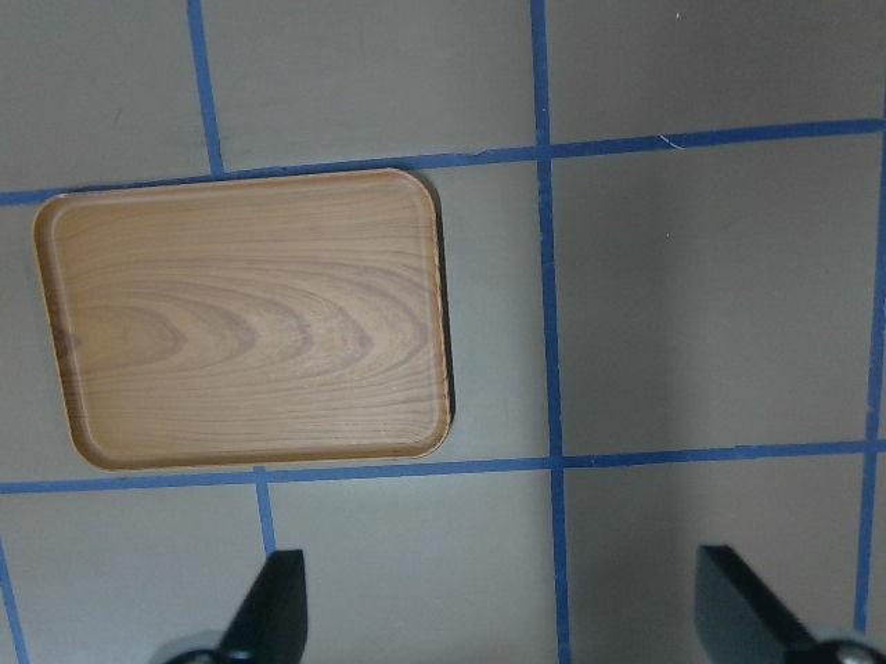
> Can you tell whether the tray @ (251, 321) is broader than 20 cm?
yep
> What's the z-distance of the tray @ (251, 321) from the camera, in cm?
50.5
